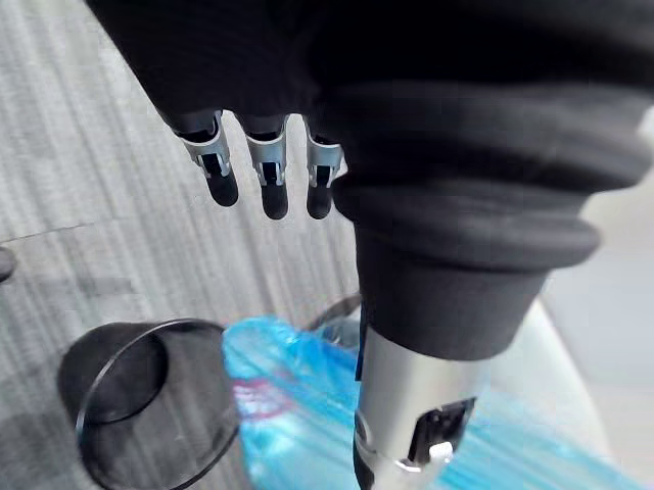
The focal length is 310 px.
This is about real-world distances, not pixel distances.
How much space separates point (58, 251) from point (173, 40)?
0.577 metres

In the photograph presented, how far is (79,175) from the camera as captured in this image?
0.503 meters

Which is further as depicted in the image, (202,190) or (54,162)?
(202,190)

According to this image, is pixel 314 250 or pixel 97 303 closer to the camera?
pixel 97 303

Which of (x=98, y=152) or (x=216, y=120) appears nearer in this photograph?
(x=216, y=120)

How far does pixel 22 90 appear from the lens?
0.451 meters

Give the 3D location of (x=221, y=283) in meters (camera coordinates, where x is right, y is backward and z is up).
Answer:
(-0.260, -0.707, -0.065)

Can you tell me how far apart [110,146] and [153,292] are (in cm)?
27.2

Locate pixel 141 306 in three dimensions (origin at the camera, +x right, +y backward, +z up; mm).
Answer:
(-361, -577, -97)

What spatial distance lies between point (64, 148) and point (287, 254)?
0.516 meters

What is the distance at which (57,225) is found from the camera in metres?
0.480

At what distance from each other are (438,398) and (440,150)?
0.058m

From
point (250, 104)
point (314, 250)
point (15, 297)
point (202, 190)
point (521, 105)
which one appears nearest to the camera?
point (521, 105)

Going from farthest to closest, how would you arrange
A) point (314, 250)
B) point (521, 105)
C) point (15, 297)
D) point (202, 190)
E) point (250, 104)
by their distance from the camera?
point (314, 250) → point (202, 190) → point (15, 297) → point (250, 104) → point (521, 105)

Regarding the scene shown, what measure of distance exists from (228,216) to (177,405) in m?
0.404

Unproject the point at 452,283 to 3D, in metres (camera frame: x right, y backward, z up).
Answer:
(0.024, -0.062, -0.006)

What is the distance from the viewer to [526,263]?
6.1 centimetres

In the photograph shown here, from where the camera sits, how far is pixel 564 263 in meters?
0.067

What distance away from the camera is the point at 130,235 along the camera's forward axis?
560mm

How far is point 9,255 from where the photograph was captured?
43.6 cm

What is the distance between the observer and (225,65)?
69 millimetres

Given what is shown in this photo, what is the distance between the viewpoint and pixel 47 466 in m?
0.460

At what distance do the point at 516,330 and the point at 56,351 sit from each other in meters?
0.636
